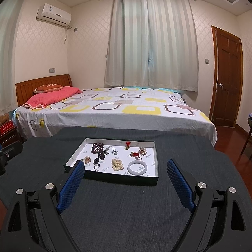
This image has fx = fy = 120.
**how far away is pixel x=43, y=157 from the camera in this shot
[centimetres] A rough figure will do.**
approx. 44cm

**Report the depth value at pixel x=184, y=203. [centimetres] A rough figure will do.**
approx. 7cm

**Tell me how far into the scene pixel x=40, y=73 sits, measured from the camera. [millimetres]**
approx. 1444mm

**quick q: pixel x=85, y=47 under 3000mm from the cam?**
yes

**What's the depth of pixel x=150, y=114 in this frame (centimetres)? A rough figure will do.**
approx. 70cm

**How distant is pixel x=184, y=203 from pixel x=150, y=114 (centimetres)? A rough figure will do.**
approx. 65cm

